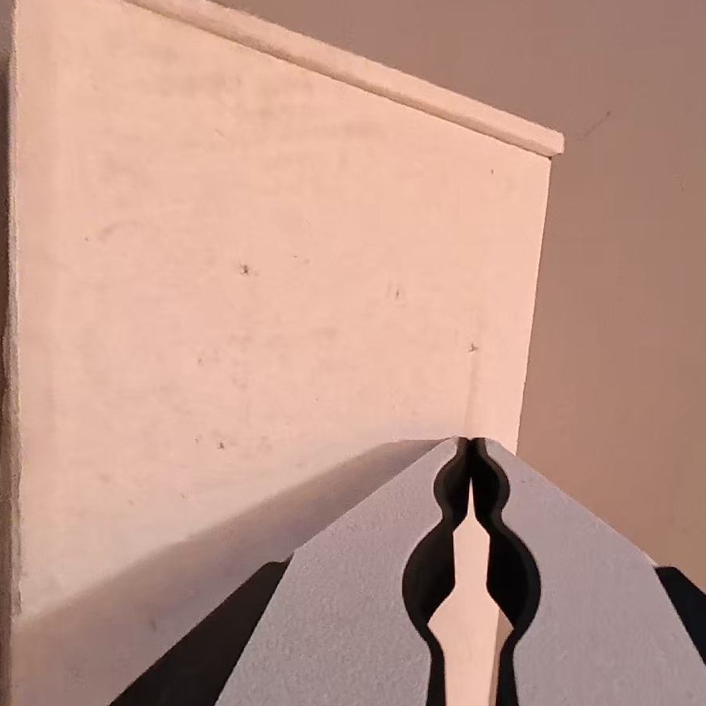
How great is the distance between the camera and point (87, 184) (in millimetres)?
126

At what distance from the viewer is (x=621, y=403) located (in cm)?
23.0

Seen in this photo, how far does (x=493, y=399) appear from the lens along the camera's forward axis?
5.93 inches

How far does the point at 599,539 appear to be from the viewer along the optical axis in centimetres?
9.0

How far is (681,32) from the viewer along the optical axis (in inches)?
9.40

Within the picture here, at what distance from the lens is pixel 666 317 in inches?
9.36

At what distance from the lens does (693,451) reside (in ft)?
0.80

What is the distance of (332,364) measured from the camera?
138 millimetres

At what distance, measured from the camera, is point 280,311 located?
0.442ft
